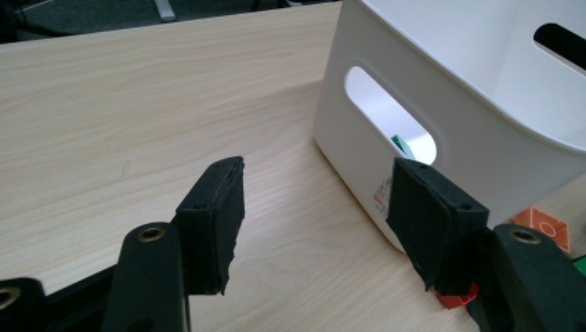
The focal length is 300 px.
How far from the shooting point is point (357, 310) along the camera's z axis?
21.1 centimetres

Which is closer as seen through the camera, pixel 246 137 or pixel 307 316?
pixel 307 316

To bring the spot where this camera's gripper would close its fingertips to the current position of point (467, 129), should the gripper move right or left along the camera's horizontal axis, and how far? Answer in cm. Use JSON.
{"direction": "right", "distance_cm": 7.5}

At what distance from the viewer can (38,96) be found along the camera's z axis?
28.7cm

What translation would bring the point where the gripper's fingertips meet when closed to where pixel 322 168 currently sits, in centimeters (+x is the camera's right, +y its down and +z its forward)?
(1.8, -0.5, 17.2)

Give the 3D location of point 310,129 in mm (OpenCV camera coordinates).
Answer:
(18, -38, 314)

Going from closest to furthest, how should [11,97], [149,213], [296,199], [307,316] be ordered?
[307,316] → [149,213] → [296,199] → [11,97]

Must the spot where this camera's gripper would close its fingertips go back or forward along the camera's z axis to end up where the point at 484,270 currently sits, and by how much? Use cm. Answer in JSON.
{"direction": "back", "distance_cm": 4.6}

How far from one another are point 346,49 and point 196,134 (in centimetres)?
16.0

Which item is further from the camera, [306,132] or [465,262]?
[306,132]

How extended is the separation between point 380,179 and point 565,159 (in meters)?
0.105

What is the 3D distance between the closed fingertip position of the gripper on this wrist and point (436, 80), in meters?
0.088

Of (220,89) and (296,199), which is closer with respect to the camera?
(296,199)

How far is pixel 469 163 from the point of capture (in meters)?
0.151

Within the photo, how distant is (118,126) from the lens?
0.915ft

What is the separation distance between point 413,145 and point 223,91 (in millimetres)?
213

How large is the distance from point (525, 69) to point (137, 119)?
0.412 m

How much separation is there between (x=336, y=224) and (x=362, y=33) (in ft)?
0.480

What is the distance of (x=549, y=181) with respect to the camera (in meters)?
0.136

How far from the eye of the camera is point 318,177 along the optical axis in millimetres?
277

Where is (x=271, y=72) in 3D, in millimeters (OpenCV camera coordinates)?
(-26, -113, 363)

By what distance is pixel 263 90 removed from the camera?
0.341 metres

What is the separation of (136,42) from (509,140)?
15.46 inches

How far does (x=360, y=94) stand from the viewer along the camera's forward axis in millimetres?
319

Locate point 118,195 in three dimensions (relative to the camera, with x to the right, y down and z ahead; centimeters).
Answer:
(-13.9, 2.4, 23.7)

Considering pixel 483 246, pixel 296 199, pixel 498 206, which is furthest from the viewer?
pixel 296 199

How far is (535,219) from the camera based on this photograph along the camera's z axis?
0.843 ft
